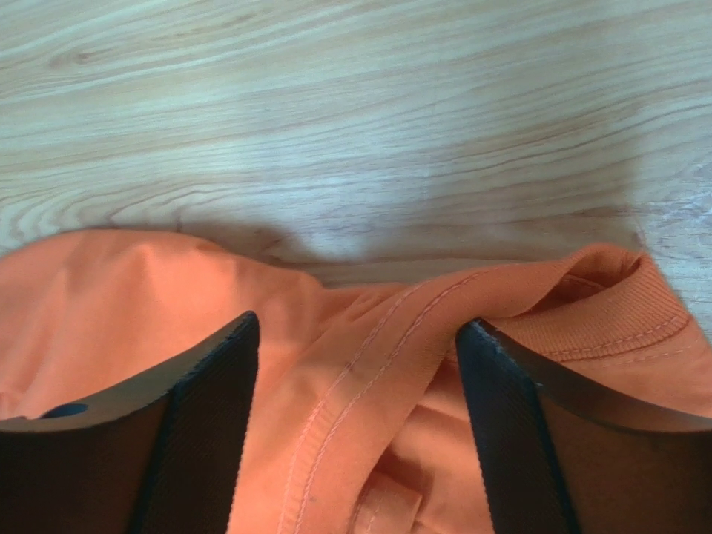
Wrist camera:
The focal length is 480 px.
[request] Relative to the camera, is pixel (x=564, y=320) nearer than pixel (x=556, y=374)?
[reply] no
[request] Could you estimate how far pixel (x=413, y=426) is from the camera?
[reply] 17.0 cm
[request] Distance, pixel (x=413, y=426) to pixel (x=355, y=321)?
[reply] 4.4 cm
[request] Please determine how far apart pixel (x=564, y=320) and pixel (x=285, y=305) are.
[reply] 9.2 cm
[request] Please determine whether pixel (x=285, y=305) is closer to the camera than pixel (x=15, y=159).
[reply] yes
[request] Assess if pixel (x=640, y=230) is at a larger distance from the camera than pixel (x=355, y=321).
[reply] no
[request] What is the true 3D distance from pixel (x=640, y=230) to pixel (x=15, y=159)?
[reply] 26.8 cm
